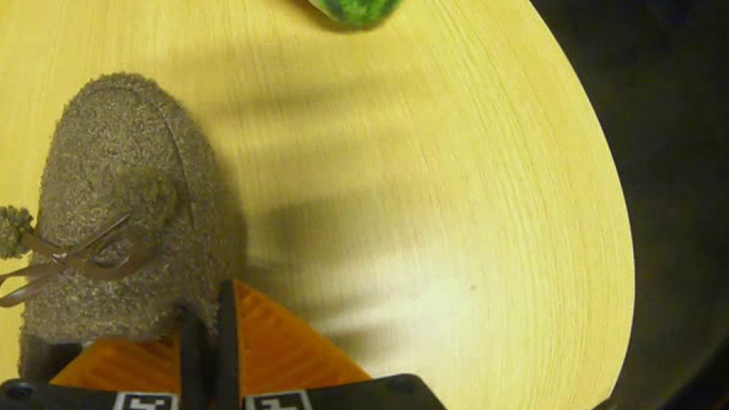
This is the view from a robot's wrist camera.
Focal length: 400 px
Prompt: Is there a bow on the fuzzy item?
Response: Yes, there is.

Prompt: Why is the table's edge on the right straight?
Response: It isn't straight; it's curved.

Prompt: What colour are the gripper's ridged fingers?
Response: The gripper's ridged fingers are orange.

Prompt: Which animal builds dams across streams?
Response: Beavers build dams across streams.

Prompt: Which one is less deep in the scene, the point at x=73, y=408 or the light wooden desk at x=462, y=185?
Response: The closer one is the point at x=73, y=408.

